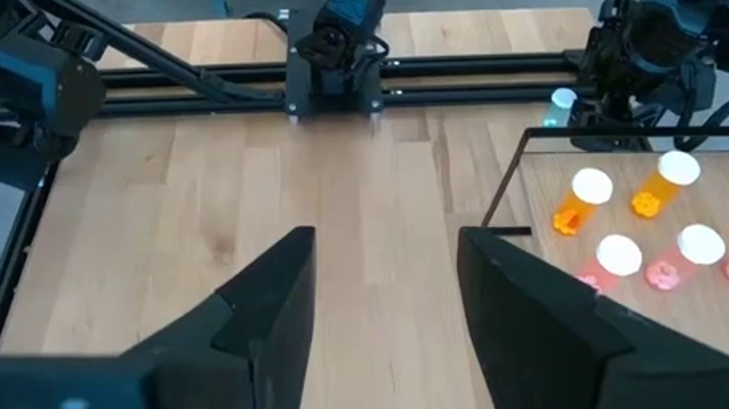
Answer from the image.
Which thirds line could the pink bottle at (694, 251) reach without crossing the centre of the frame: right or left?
Right
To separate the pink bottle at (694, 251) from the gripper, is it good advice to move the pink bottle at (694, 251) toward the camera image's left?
No
